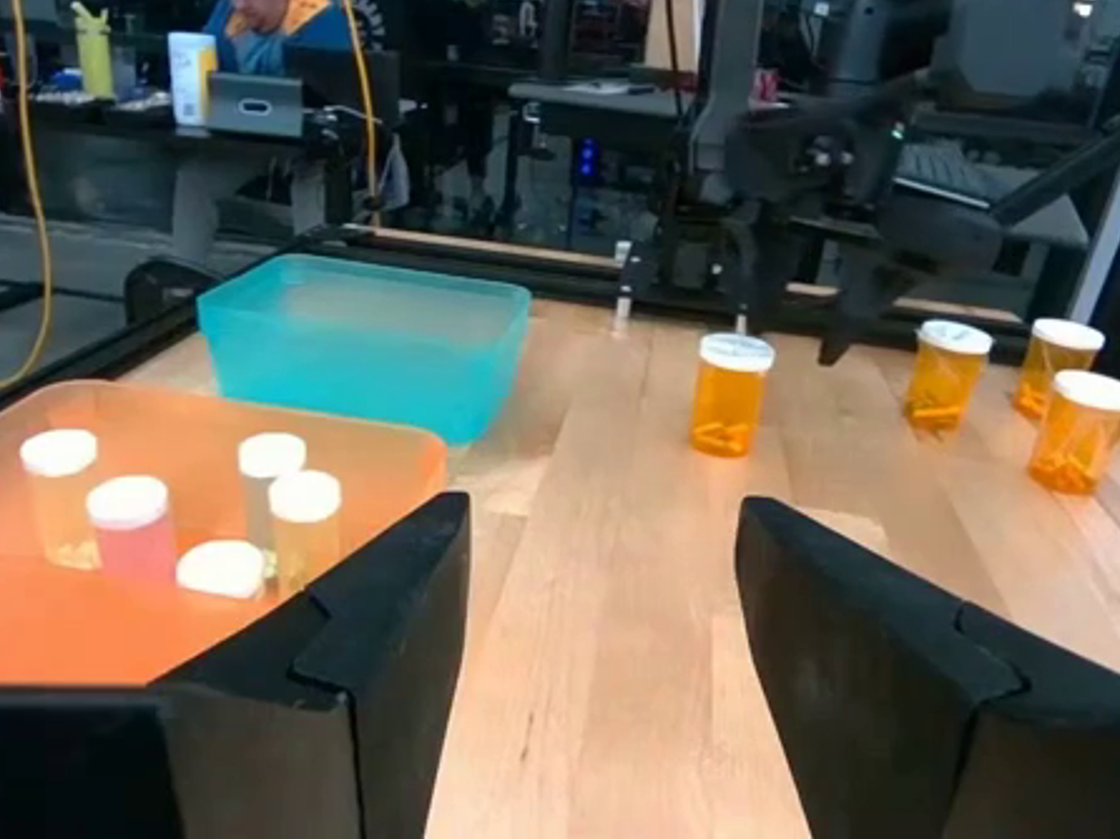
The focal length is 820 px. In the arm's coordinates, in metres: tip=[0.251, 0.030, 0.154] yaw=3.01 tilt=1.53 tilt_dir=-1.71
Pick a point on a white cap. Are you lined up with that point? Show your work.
White cap: pixel (61, 450)
Where the gripper would land if lowered straight down: below the picture
Gap right in the picture ≈ -0.189 m
Gap up in the picture ≈ 0.193 m
Picture right, in the arm's axes = (cos(yaw), sin(yaw)) = (cos(3.01), sin(3.01)) = (-0.991, 0.131)
Picture up, in the arm's axes = (-sin(yaw), cos(yaw)) = (-0.131, -0.991)
Move = gap right × picture right + gap up × picture up = -0.189 × (-0.991, 0.131) + 0.193 × (-0.131, -0.991) = (0.162, -0.216) m
Target = tip + move = (0.251, 0.030) + (0.162, -0.216) = (0.413, -0.186) m
Distance to move = √(0.162² + (-0.216)²) = 0.270 m
Lined up (within 0.02 m)? 0.270 ≥ 0.02, so no
